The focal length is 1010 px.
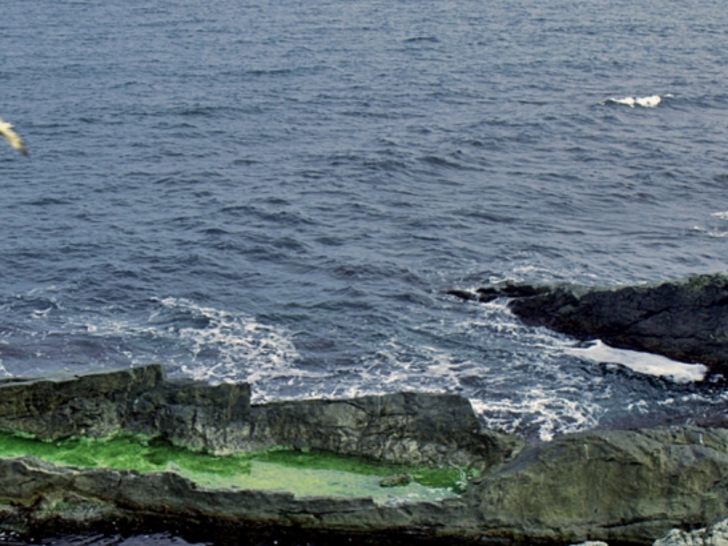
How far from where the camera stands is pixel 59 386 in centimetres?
2227

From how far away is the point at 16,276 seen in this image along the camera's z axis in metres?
32.8

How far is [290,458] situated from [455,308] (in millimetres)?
10865

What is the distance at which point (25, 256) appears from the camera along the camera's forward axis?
34.7 m

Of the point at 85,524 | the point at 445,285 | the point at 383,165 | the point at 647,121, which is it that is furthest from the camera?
the point at 647,121

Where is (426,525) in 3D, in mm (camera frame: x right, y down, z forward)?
(1150, 4754, 19215)

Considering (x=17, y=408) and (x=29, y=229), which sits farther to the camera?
(x=29, y=229)

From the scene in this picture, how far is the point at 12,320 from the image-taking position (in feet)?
96.4

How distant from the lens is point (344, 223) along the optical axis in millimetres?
39284

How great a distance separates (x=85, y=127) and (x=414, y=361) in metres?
31.6

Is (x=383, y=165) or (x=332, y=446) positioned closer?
(x=332, y=446)

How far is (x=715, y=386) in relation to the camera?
26.3 metres

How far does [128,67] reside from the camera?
69.6m

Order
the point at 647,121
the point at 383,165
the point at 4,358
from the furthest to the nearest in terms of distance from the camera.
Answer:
the point at 647,121 > the point at 383,165 > the point at 4,358

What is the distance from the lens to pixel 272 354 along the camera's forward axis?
27869 mm

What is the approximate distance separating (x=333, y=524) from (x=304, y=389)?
686cm

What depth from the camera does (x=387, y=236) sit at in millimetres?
37767

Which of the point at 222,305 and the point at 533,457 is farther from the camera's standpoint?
the point at 222,305

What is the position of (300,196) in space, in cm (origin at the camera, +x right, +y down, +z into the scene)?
(-273, -321, 4245)

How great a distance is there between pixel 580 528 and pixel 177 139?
36.6 meters

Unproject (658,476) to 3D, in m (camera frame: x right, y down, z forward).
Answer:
(5.51, 3.84, 19.66)

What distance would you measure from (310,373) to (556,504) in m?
9.06

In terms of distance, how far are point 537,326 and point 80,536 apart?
15443 millimetres
